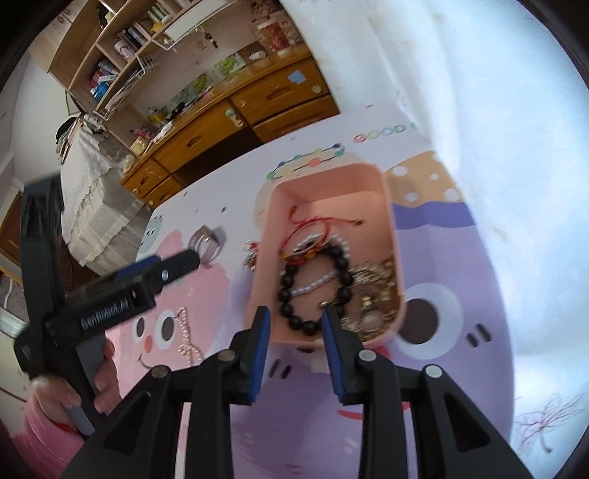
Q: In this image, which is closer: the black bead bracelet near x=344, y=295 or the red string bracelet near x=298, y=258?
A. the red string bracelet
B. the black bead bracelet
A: B. the black bead bracelet
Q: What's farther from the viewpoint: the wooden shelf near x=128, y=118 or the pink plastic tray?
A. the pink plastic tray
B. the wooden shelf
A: B. the wooden shelf
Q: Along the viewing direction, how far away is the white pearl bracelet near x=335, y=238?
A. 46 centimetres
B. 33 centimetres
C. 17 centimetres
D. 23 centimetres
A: D. 23 centimetres
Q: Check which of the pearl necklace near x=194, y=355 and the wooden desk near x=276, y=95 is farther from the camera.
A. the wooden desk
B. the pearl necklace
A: A. the wooden desk
